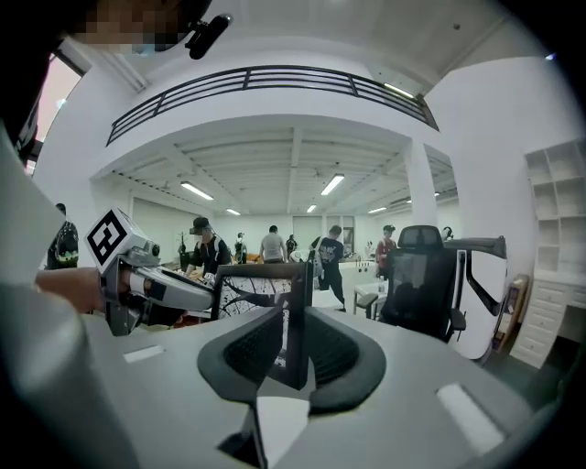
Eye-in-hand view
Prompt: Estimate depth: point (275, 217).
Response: It's about 5499 millimetres away.

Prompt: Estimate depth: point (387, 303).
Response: It's about 920 millimetres away.

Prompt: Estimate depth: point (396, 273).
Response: It's about 930 millimetres away.

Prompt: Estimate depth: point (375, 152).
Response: It's about 2022 millimetres away.

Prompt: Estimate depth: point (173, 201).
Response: It's about 3506 millimetres away.

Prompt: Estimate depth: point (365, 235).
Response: It's about 5436 millimetres away.

